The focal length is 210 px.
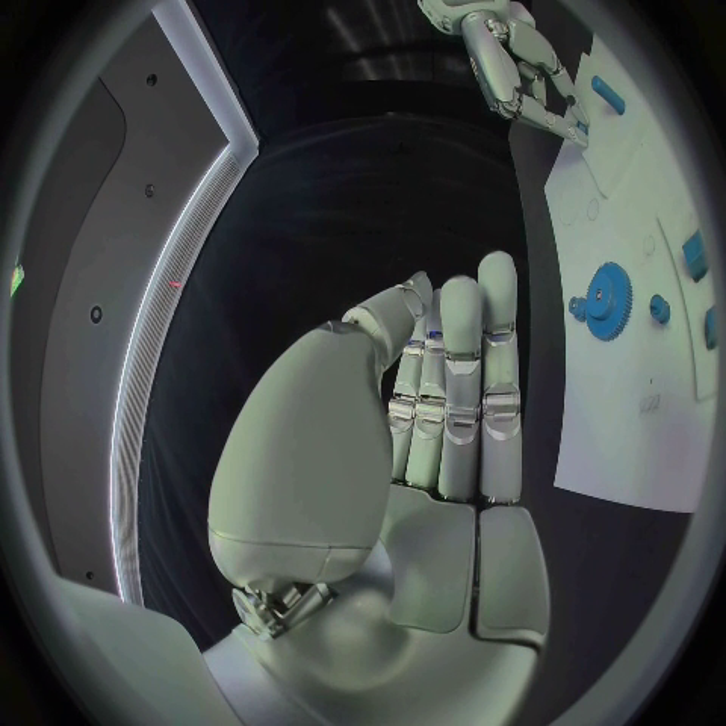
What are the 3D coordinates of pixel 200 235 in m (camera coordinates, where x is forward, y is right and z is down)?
(0.798, -0.872, -0.542)

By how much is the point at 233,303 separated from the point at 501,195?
98.1 centimetres

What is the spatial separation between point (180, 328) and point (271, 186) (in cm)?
68.1

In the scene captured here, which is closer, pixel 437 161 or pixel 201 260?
pixel 437 161

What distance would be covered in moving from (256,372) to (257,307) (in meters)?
0.182

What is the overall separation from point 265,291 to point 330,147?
2.139ft

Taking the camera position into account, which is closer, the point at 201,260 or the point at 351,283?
the point at 351,283

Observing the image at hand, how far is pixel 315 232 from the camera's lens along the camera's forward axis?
0.644 metres

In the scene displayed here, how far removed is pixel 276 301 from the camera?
2.007 feet

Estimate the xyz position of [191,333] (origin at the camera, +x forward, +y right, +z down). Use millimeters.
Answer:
(674, -728, -99)

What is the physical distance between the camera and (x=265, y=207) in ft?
2.490

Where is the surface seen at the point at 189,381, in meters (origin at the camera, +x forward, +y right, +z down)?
(0.612, -0.668, 0.057)

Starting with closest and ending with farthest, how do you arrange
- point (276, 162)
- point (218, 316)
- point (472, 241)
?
point (472, 241)
point (218, 316)
point (276, 162)

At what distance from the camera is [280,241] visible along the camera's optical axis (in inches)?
26.58

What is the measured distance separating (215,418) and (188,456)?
0.181 metres

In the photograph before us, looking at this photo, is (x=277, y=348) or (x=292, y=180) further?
(x=292, y=180)

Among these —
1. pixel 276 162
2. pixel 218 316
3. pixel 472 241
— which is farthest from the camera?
pixel 276 162

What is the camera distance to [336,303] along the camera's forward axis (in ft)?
1.835

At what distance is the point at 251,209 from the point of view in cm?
78.7

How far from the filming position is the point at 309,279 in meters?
0.602

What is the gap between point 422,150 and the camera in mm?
623

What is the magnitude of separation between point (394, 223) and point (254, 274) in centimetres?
50.9

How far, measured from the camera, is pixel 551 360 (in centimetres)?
21.3
